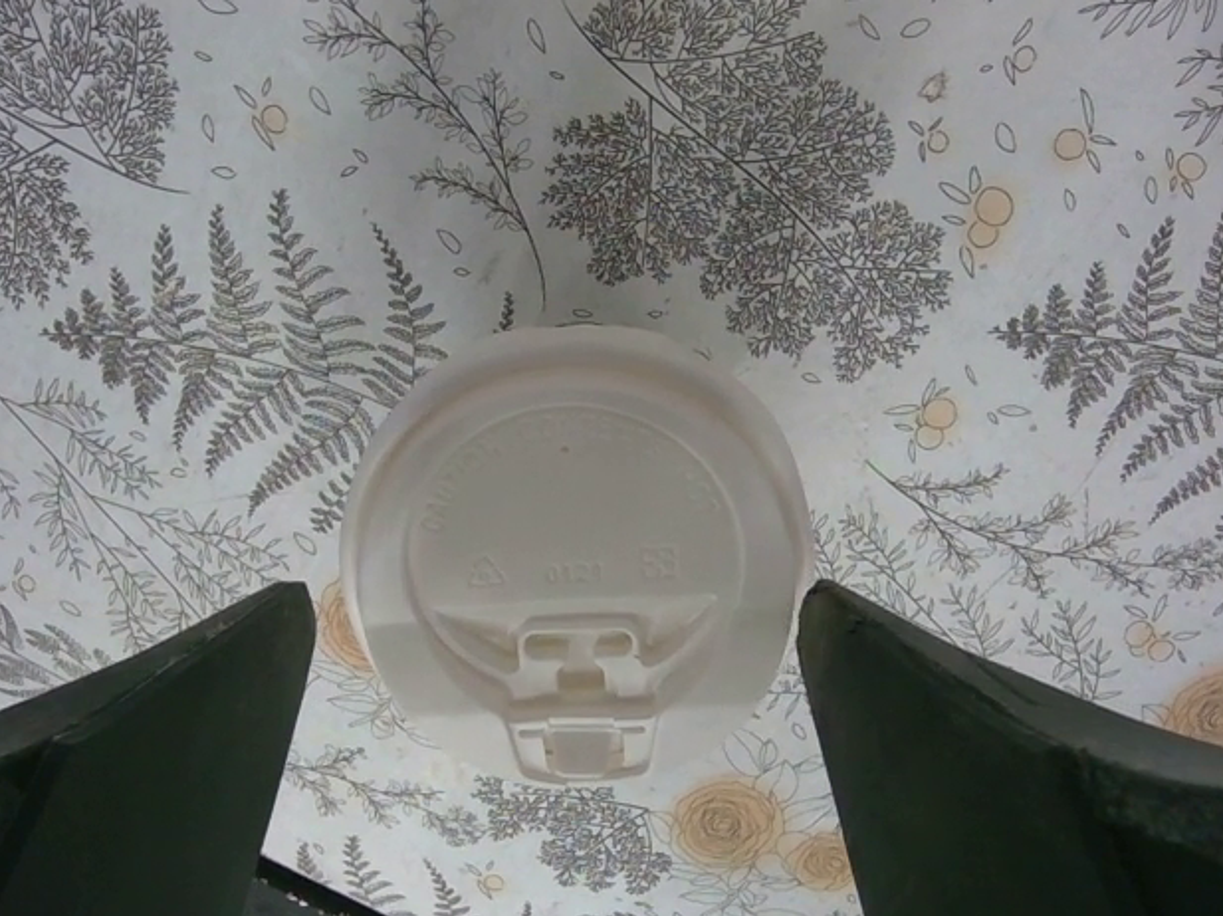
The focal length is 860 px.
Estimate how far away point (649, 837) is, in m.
0.317
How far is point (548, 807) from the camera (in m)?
0.314
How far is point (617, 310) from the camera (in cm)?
25.3
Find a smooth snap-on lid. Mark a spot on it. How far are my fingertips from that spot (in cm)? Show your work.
Where the fingertips would meet: at (550, 591), depth ≈ 14.9 cm
Smooth snap-on lid: at (579, 514), depth ≈ 14.8 cm
Ahead = object depth - fingertip depth = 14.8 - 14.9 = -0.1 cm
Right of the fingertips ≈ 0.5 cm
Down from the fingertips ≈ -1.3 cm
Total distance = sqrt(ahead^2 + right^2 + down^2) = sqrt((-0.1)^2 + 0.5^2 + (-1.3)^2) = 1.4 cm
